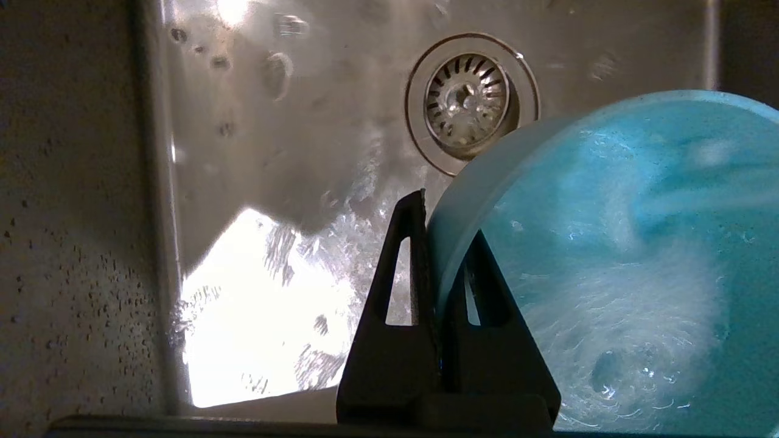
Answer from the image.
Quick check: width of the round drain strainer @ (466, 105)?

around 6.7 centimeters

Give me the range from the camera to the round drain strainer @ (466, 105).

around 31.4 centimeters

